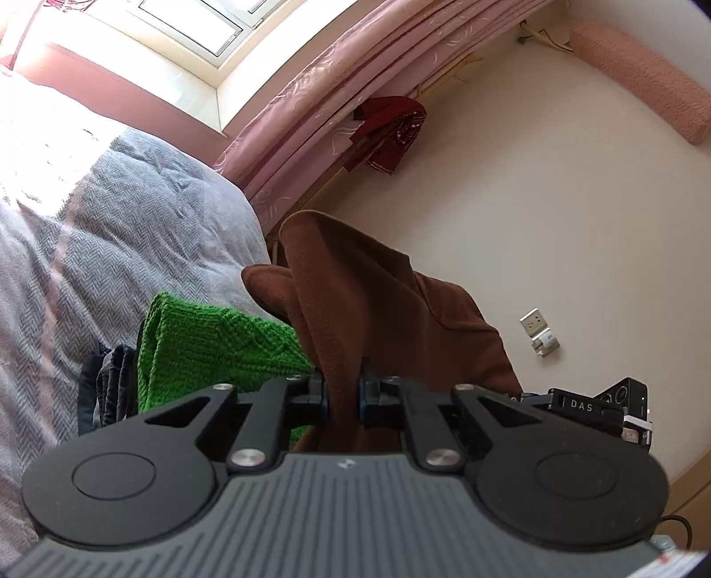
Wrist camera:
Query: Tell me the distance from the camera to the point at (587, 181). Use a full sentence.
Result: The point at (587, 181) sits 1054 millimeters from the camera.
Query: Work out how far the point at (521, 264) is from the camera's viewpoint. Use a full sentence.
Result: Measured from the camera, the point at (521, 264) is 1166 millimeters away.
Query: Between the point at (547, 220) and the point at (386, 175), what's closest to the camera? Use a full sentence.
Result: Between the point at (547, 220) and the point at (386, 175), the one closer to the camera is the point at (547, 220).
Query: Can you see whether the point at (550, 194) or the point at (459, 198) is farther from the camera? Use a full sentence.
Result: Measured from the camera, the farther of the point at (550, 194) and the point at (459, 198) is the point at (459, 198).
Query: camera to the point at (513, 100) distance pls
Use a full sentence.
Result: In camera coordinates, the point at (513, 100) has a depth of 1338 millimeters.
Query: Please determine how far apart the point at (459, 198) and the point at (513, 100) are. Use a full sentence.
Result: The straight-line distance between the point at (459, 198) and the point at (513, 100) is 655 millimeters.
